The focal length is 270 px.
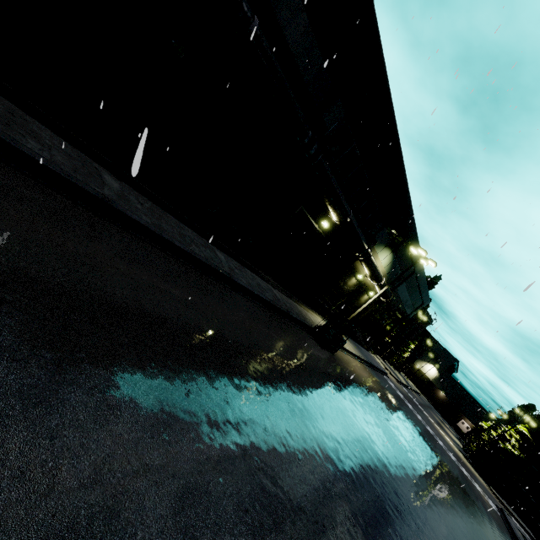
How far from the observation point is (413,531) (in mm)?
7469

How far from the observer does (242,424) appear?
16.5 feet

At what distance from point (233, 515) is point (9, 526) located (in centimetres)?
248

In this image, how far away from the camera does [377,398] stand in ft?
60.0

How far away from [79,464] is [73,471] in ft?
0.25

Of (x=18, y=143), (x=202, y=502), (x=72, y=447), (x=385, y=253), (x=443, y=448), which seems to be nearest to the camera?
(x=72, y=447)

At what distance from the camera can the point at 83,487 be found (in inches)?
100

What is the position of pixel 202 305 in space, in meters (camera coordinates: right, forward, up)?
(-1.84, 7.42, -0.99)

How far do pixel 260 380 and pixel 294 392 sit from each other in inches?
65.9

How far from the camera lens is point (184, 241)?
30.5 feet

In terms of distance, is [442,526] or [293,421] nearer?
[293,421]

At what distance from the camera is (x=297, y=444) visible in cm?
606

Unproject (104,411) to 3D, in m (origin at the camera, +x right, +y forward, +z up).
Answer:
(-1.97, 3.21, -1.68)

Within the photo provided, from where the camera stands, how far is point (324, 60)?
35.7 ft

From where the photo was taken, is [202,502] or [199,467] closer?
[202,502]

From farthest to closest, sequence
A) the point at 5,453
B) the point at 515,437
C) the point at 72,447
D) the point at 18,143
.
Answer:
the point at 515,437 > the point at 18,143 > the point at 72,447 > the point at 5,453

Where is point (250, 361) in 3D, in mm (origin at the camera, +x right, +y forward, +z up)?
(-530, 7215, -2446)

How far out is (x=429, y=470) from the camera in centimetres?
1485

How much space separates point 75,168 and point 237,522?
26.3 feet

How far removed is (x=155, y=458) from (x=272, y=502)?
2.18 metres

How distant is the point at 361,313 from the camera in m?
29.2

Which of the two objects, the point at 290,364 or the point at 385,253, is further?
the point at 385,253

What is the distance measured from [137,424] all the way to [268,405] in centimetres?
354
